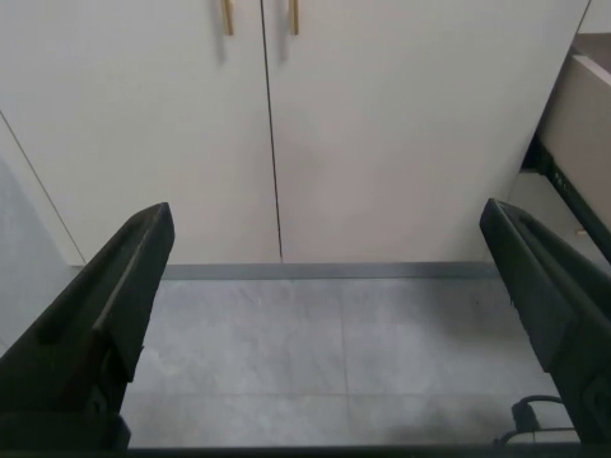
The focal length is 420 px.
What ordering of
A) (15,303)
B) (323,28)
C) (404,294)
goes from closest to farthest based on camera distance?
(323,28) < (15,303) < (404,294)

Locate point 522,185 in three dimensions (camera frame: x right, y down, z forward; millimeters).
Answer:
(388, -79, 734)

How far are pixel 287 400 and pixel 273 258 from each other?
27.9 cm

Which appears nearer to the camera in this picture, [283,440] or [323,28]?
[323,28]

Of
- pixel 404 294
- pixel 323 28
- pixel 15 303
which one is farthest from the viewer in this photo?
pixel 404 294

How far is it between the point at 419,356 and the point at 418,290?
167 millimetres

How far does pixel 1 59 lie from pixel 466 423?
94.3 centimetres

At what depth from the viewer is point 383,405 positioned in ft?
2.521

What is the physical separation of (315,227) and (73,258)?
0.500 m

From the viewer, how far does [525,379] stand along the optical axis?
79.9 cm

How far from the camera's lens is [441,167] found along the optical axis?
700 mm

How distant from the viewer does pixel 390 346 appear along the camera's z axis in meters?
0.852

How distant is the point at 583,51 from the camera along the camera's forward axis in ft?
1.923

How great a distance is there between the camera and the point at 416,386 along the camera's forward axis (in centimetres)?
79.2

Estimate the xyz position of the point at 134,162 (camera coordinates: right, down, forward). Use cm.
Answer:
(-28.2, -11.1, 67.4)

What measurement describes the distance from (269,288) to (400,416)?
1.290 ft

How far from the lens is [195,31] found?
53.5cm

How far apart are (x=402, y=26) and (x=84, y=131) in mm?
494

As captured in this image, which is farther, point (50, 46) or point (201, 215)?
point (201, 215)

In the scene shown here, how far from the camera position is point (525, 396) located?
77.3 centimetres

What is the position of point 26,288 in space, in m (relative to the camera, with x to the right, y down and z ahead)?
(-0.490, 0.104, 0.704)

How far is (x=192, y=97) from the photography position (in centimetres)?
60.1
